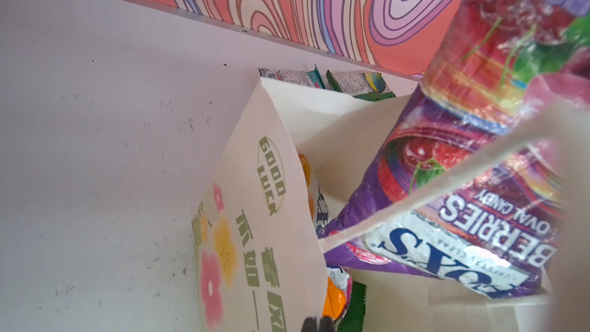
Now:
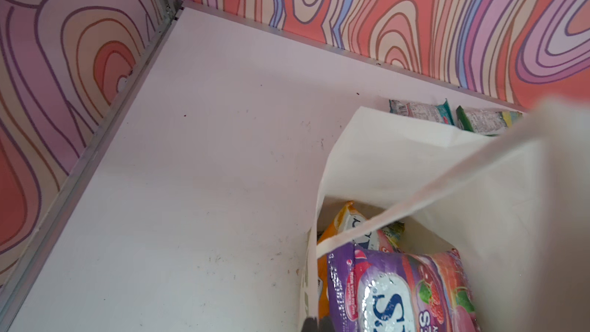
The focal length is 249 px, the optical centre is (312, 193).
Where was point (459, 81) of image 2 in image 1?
[327, 47]
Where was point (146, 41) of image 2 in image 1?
out of view
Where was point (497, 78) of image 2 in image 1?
[357, 42]
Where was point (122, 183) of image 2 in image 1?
out of view
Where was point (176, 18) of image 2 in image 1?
out of view
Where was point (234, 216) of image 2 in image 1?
[85, 231]
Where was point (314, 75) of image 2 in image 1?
[168, 45]
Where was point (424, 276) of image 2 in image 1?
hidden
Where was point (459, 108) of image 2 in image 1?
[328, 73]
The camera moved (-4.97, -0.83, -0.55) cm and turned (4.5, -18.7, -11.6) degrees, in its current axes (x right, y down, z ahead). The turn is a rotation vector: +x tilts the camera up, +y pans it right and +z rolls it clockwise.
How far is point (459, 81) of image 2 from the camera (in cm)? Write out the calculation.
Same point in image 1: (327, 47)
Lens distortion: small, but non-square pixels can throw off triangulation
Depth by eye ≈ 56.1 cm
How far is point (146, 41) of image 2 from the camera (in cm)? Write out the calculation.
Same point in image 1: out of view, so can't triangulate
Depth by eye ≈ 47.8 cm
